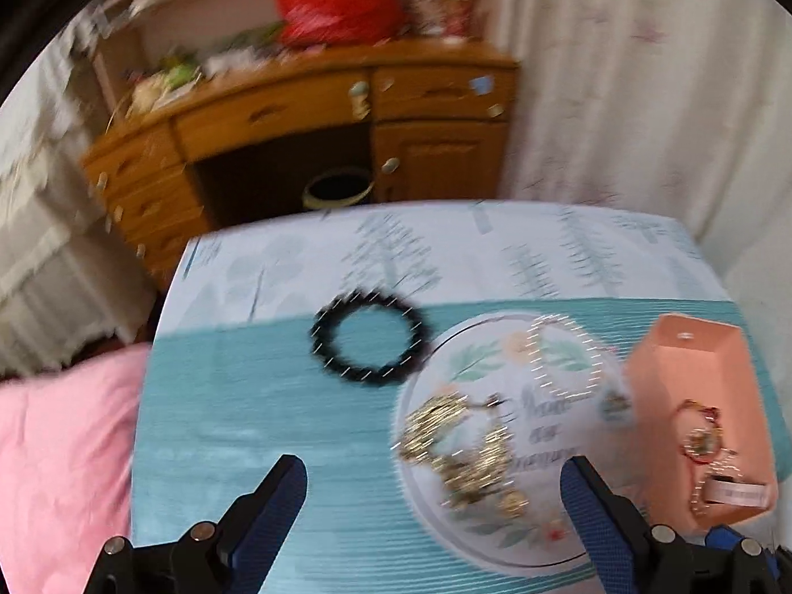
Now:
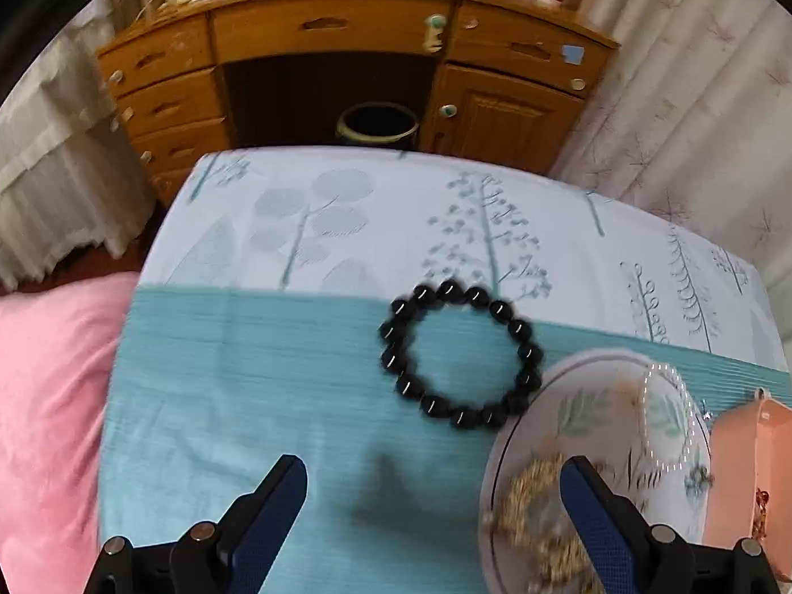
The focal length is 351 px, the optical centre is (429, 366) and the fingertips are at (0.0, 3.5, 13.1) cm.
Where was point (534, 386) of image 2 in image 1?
[424, 349]
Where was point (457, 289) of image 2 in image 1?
[359, 296]
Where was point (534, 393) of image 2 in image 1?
[427, 354]
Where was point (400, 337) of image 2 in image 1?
[324, 335]
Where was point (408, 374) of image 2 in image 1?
[334, 357]
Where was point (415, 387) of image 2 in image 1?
[335, 362]
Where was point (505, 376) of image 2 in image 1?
[402, 346]
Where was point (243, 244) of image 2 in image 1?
[222, 299]
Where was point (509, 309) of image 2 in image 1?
[398, 301]
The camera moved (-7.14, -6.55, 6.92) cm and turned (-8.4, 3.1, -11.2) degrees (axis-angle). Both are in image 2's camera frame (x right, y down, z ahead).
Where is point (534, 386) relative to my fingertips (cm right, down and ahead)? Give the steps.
Match in image 1: (424, 349)
Lens distortion: small
Corrected for the turn = (424, 349) rotated by (8.4, -3.1, 11.2) degrees = (413, 294)
Disparity in x = 413 - 534 = -121 px
Pixels from centre = 413 - 429 = -16 px
Depth = (focal length × move right - pixels from centre × move ahead) / disparity = (351 × (-7.14) - (-16) × 6.92) / (-121) = (-2506.14 - (-110.72)) / (-121) = -2395.42 / (-121) = 19.8 cm
Right of the camera ≈ 6.2 cm
Down from the camera ≈ 1.2 cm
From the fingertips = (right, down, depth) - fingertips = (6.2, 1.2, 19.8) - (0.0, 3.5, 13.1) = (6.2, -2.3, 6.7) cm
Would the fingertips close on that exact spot? no
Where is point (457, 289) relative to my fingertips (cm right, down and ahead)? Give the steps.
Match in image 1: (359, 296)
Lens distortion: small
Corrected for the turn = (359, 296) rotated by (8.4, -3.1, 11.2) degrees = (357, 224)
Disparity in x = 357 - 457 = -100 px
Pixels from centre = 357 - 429 = -72 px
Depth = (focal length × move right - pixels from centre × move ahead) / disparity = (351 × (-7.14) - (-72) × 6.92) / (-100) = (-2506.14 - (-498.24)) / (-100) = -2007.9 / (-100) = 20.1 cm
Right of the camera = (x - centre x) × depth / focal length = (457 - 429) × 20.1 / 351 = 1.6 cm
Down from the camera = (y - centre y) × depth / focal length = (289 - 366) × 20.1 / 351 = -4.4 cm
From the fingertips = (right, down, depth) - fingertips = (1.6, -4.4, 20.1) - (0.0, 3.5, 13.1) = (1.6, -7.9, 7.0) cm
Would the fingertips close on that exact spot? no
